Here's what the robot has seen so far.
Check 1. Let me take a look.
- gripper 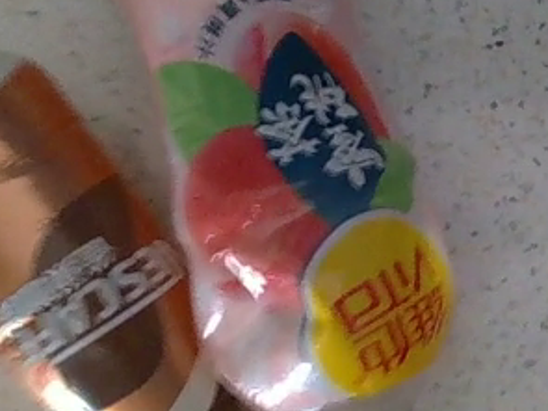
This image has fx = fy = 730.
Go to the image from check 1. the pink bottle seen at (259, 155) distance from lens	170 mm
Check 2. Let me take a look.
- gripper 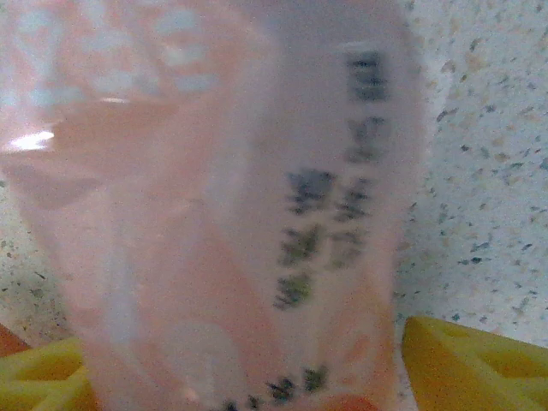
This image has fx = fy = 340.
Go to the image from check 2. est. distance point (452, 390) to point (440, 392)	6 mm
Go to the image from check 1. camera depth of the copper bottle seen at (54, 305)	178 mm
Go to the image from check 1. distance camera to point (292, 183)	168 mm
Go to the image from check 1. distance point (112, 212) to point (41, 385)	47 mm
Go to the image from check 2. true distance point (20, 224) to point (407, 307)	131 mm
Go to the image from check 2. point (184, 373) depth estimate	60 mm
